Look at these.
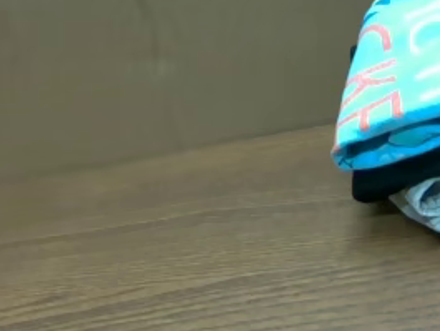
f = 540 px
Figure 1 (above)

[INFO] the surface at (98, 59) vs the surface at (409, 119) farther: The surface at (98, 59)
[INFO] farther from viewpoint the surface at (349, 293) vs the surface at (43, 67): The surface at (43, 67)
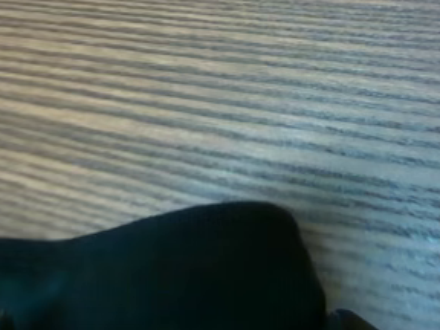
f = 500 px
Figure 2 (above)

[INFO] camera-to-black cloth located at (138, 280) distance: 106 mm
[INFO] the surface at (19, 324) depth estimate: 104 mm
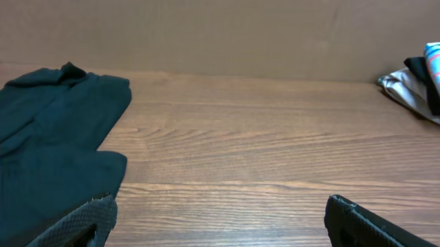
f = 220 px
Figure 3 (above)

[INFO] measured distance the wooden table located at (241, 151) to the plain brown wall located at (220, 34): 315 mm
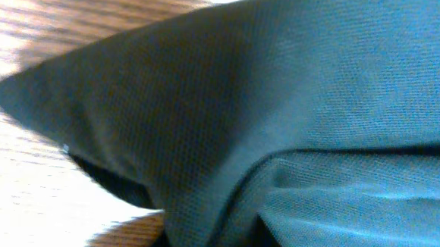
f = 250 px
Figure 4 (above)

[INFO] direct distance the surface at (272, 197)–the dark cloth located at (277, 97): 39 mm
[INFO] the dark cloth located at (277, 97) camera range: 72 mm
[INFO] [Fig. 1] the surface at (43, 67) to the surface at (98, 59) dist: 66 mm
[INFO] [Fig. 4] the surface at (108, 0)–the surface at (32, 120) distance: 44 mm
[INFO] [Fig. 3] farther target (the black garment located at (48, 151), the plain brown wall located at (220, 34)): The plain brown wall
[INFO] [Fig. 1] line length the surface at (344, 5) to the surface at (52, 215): 375 mm
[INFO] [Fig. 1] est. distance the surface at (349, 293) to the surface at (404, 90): 141 mm
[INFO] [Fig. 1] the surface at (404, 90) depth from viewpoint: 361 mm
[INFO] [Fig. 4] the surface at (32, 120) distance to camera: 75 mm
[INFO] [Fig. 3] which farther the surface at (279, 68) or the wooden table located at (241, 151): The surface at (279, 68)
